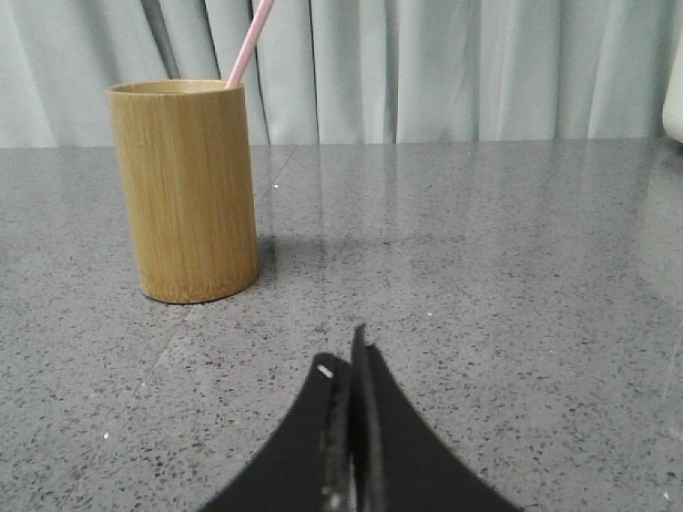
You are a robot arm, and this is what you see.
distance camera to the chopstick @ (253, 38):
0.327 meters
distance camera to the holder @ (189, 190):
0.319 meters
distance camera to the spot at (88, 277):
0.393 meters
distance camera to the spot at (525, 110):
0.721 meters
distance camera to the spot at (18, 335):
0.324 meters
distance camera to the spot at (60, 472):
0.225 meters
